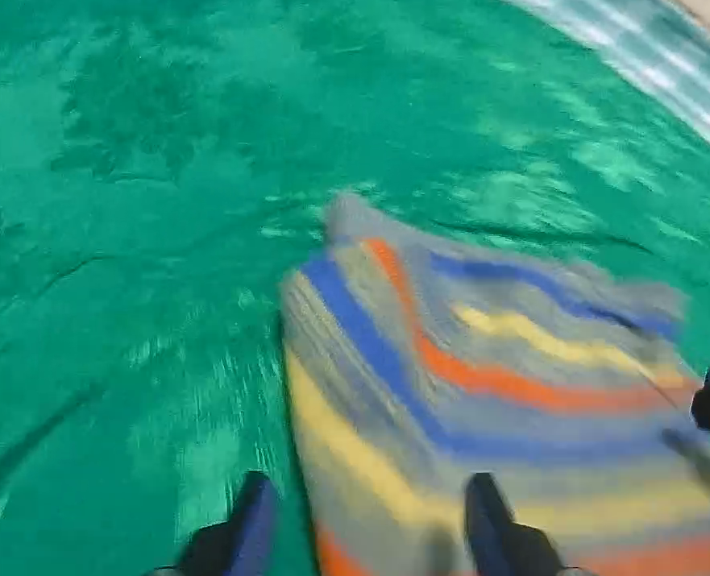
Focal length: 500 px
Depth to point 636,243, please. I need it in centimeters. 31.5 centimeters.
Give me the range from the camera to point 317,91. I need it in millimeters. 318 millimeters.
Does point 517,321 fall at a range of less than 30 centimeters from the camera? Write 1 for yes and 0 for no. 1
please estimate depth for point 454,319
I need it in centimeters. 19.5 centimeters.
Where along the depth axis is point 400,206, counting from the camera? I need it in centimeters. 25.6 centimeters.
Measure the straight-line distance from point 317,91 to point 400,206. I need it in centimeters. 12.1 centimeters.
